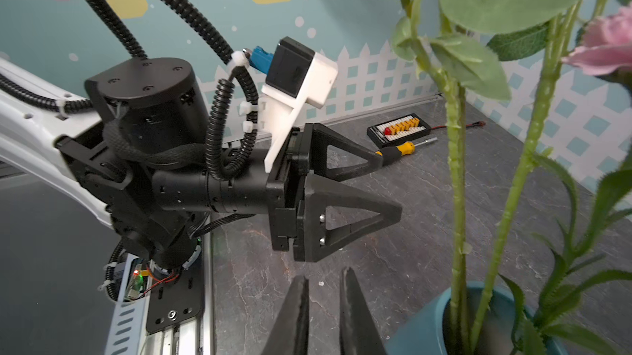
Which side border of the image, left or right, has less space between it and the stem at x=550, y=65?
Right
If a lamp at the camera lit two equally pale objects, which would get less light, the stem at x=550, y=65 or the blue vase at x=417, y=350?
The blue vase
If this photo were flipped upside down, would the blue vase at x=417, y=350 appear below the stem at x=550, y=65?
No
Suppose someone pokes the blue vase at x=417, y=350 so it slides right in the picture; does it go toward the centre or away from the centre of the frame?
Away from the centre
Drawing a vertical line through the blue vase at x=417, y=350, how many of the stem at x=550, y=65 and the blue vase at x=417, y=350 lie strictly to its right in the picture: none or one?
One
